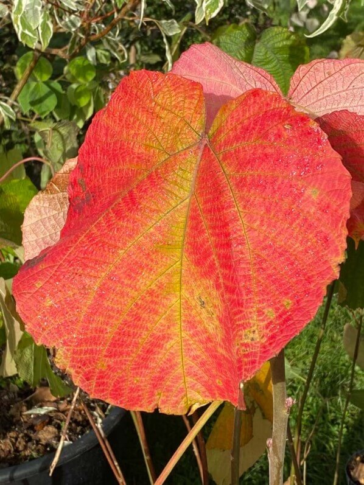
Prompt: How much distance separates the camera from the pink leaf located at [220, 76]?
Response: 23.3 in

Prompt: Which one is more distant from the lens: the large red leaf located at [186, 244] or the plant stem located at [310, 378]?
Response: the plant stem

Prompt: Which has the lower depth value, the brown dried leaf located at [47, 213] or the dead stick located at [64, 432]?
Response: the brown dried leaf

Prompt: For this image, determine the depth of the spot at [344, 128].
Response: 21.3 in

